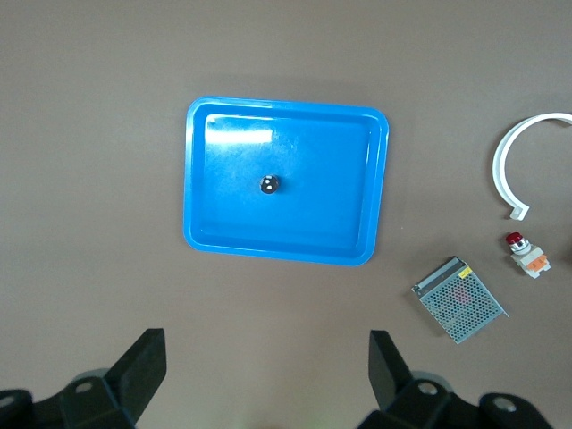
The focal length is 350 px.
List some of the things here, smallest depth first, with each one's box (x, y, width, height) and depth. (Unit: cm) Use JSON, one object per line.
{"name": "white curved plastic part", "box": [492, 113, 80, 108], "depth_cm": 57.2}
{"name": "metal power supply", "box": [412, 257, 96, 87], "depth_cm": 58.9}
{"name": "blue plastic tray", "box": [183, 97, 206, 168], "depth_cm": 61.2}

